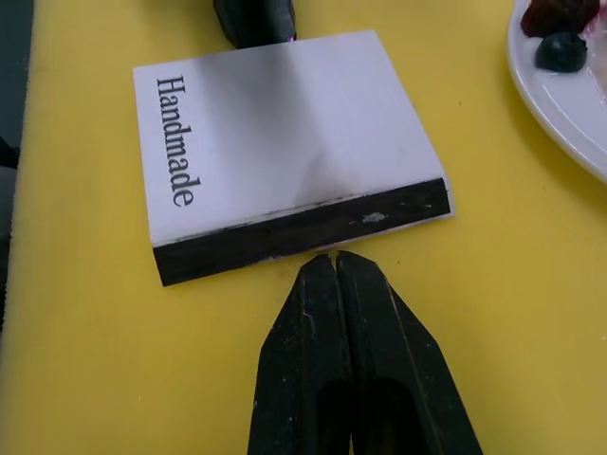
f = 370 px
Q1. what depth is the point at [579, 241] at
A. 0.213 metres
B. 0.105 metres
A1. B

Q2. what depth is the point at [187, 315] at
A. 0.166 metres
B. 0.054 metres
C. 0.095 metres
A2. C

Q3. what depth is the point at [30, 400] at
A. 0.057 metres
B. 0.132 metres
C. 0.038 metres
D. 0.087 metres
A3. D

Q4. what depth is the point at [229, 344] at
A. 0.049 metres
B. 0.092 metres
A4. B

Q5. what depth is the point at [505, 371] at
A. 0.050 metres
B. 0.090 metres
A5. B

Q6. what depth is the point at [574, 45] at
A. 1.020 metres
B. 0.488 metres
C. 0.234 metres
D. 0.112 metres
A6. D

